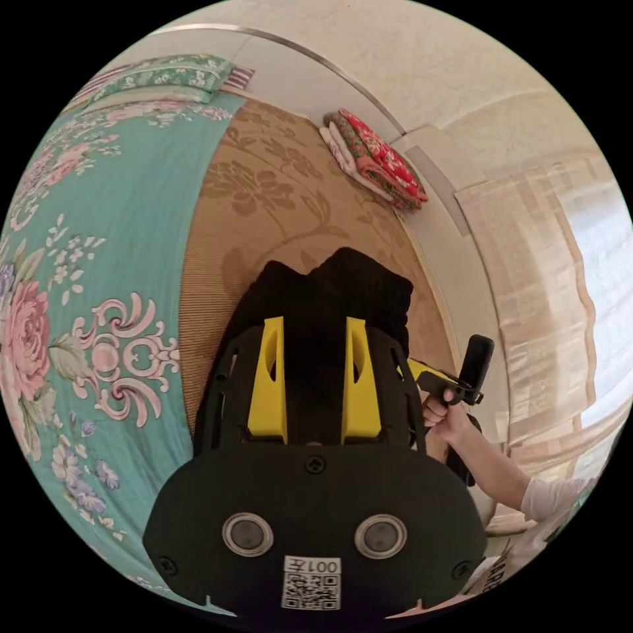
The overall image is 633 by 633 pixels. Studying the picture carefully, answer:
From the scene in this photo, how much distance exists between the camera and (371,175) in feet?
2.29

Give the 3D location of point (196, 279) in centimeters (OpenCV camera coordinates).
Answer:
(-17.4, -6.1, 22.3)

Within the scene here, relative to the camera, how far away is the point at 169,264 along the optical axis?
0.20 meters

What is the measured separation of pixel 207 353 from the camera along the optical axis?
0.691 ft

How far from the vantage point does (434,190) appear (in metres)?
0.88

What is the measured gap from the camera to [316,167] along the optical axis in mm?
564

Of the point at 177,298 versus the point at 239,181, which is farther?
the point at 239,181

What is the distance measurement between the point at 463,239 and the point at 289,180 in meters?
1.05

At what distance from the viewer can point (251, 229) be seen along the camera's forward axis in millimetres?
309

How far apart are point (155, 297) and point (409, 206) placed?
1.30 m

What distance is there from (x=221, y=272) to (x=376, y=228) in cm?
62.4

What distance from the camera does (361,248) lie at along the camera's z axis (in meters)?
0.53

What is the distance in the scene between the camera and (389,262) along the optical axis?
0.62 m

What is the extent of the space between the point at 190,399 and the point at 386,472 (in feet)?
0.74

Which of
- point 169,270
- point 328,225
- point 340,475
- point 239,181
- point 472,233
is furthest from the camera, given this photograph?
point 472,233

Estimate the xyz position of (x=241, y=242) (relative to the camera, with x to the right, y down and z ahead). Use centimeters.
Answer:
(-13.6, -13.8, 28.8)

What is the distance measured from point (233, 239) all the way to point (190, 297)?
129mm

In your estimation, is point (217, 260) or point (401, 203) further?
point (401, 203)

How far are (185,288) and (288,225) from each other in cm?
25.9

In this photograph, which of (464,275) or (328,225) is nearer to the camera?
(328,225)

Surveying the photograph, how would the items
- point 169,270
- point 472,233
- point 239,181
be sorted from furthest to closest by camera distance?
1. point 472,233
2. point 239,181
3. point 169,270

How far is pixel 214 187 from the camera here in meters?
0.27

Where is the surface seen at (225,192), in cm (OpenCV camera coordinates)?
(-18.9, -25.8, 28.8)
